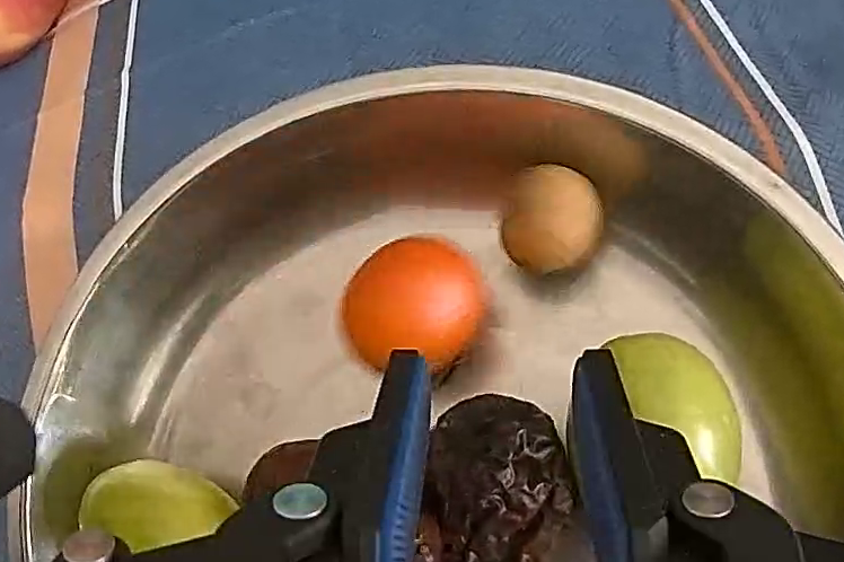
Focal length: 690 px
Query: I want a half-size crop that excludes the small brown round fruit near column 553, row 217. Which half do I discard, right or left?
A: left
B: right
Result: B
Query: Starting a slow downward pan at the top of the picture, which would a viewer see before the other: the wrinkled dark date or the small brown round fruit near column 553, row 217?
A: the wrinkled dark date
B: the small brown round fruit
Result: B
